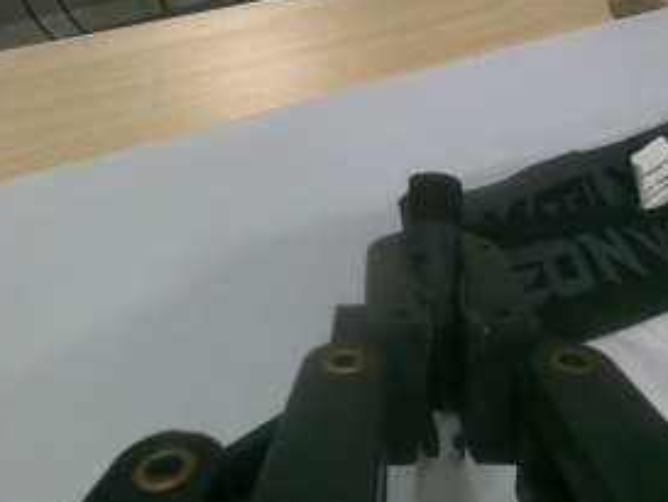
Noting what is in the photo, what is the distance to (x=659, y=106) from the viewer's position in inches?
8.90

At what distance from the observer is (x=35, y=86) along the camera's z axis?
239 mm

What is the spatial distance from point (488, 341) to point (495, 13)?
0.27m

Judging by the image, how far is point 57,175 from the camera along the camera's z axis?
0.18 meters

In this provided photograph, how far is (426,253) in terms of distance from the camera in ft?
0.34

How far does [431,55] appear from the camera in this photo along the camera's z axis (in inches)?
10.61

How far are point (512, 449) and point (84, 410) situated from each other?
0.368ft

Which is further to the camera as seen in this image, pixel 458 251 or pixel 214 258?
pixel 214 258

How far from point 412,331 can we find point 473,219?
10.0 cm

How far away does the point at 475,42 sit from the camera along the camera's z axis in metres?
0.28

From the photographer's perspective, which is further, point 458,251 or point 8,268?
point 8,268

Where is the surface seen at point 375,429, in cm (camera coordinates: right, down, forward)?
(0.5, 2.0, 6.0)

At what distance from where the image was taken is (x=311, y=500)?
5.1cm

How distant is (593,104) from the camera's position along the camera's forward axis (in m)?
0.22

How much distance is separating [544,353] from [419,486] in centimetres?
7.4

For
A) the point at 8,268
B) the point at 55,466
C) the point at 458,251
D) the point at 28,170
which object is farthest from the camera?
the point at 28,170

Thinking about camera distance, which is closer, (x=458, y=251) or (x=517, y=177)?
(x=458, y=251)

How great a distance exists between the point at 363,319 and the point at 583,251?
0.349ft

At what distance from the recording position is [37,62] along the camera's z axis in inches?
9.74

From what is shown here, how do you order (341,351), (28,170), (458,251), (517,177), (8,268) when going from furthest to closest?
(28,170) → (517,177) → (8,268) → (458,251) → (341,351)

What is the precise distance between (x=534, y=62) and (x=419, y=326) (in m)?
0.20

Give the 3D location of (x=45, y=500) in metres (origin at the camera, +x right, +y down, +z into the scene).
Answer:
(-0.068, 0.059, 0.131)

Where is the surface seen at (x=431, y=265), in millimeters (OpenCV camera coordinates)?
(19, 3, 101)
